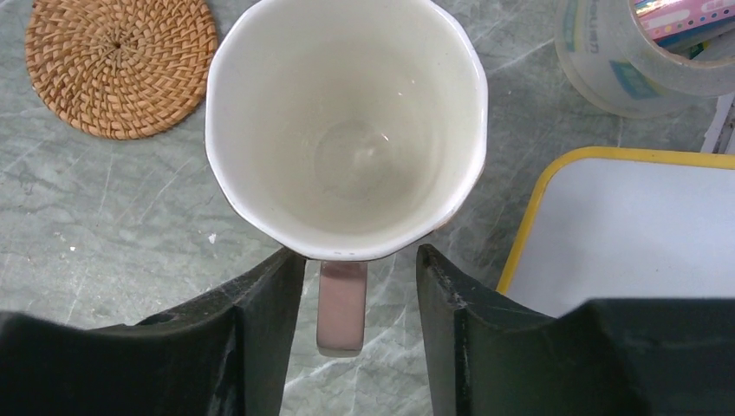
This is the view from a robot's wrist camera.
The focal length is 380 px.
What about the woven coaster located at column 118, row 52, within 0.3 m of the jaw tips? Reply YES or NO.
YES

